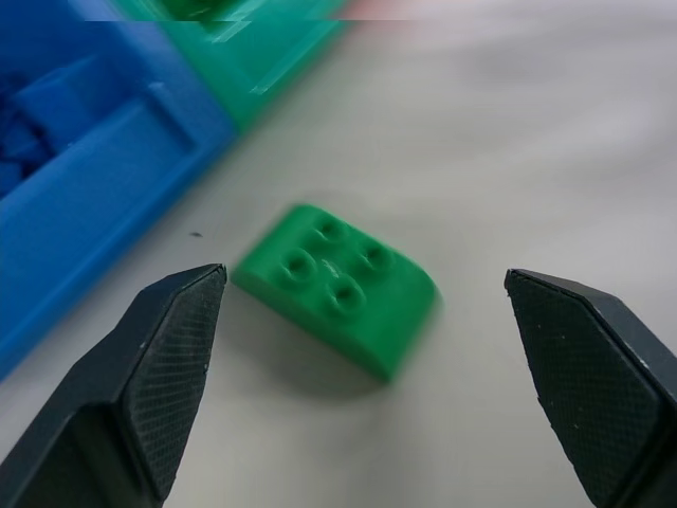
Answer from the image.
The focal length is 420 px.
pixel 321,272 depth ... 0.129 meters
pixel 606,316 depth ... 0.069 meters
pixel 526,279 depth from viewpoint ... 0.093 meters
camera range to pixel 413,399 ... 0.127 meters
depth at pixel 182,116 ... 0.137 meters
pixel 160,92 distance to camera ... 0.132 meters
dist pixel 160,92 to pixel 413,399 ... 0.125 meters
